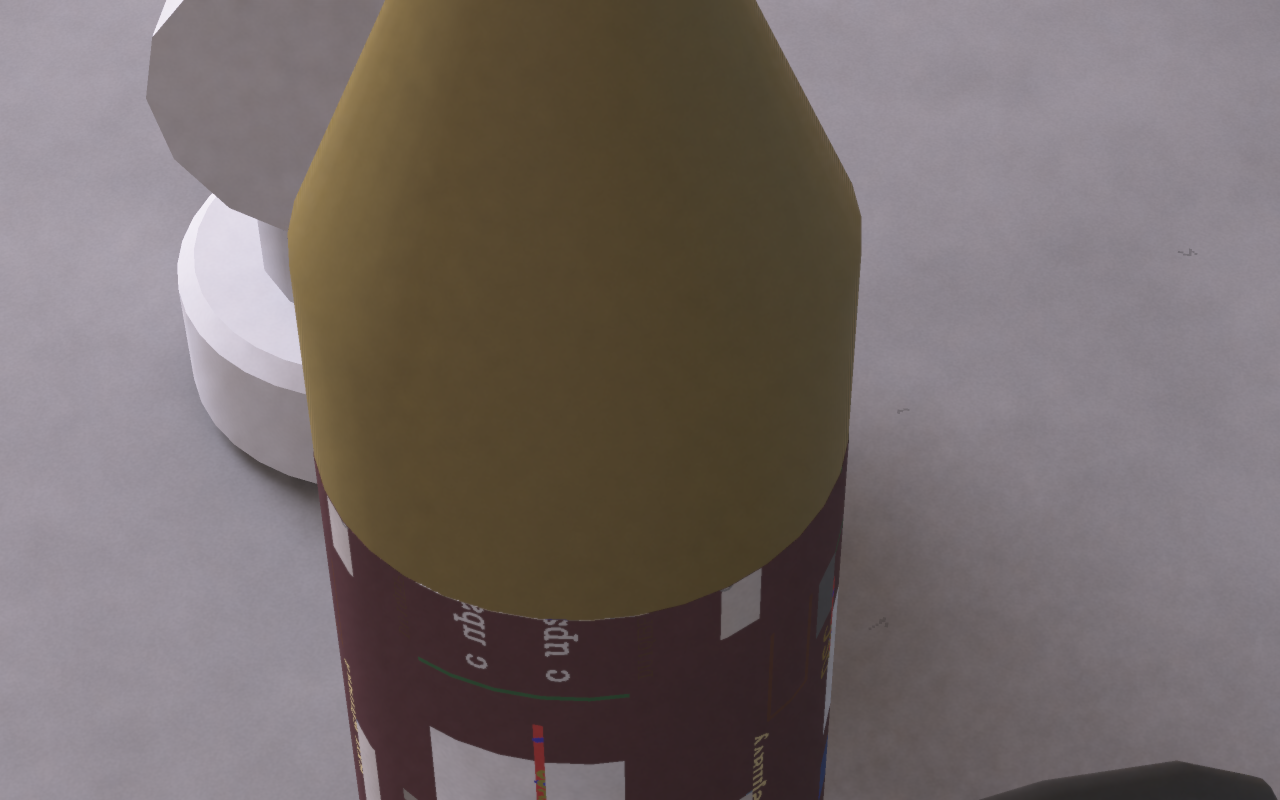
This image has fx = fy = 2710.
Which one is less deep in the scene, the spot at (180,102) or the spot at (543,601)? Reply in plain English.
Of the spot at (180,102) and the spot at (543,601), the camera is closer to the spot at (543,601).
depth of the spot at (182,182)
Reply in plain English.
The z-distance from the camera to the spot at (182,182) is 65.0 centimetres.
Find the depth of the spot at (45,274). Reply in plain English.
The picture puts the spot at (45,274) at a depth of 62.7 centimetres.
